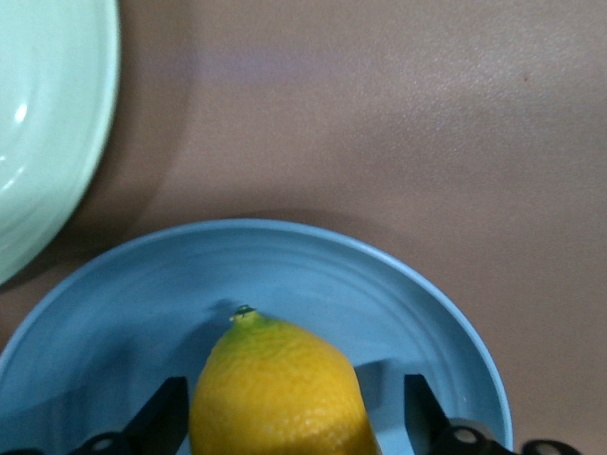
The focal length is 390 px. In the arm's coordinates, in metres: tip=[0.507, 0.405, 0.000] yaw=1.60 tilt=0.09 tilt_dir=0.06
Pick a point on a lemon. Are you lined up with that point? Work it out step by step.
Lemon: pixel (278, 414)
Where the gripper would land: (297, 380)
Error right in the image ≈ -0.001 m
Error up in the image ≈ 0.025 m (as if seen from straight overhead; perspective puts the point's pixel below the landing spot)
Image right, in the arm's axes = (cos(yaw), sin(yaw)) = (cos(1.60), sin(1.60)) = (-0.029, 1.000)
Image up, in the arm's axes = (-sin(yaw), cos(yaw)) = (-1.000, -0.029)
Move = error right × image right + error up × image up = -0.001 × (-0.029, 1.000) + 0.025 × (-1.000, -0.029) = (-0.025, -0.002) m
New position = tip + move = (0.507, 0.405) + (-0.025, -0.002) = (0.482, 0.403) m
Length of the move = √((-0.025)² + (-0.002)²) = 0.025 m
Lined up (within 0.02 m)? 0.025 ≥ 0.02, so no
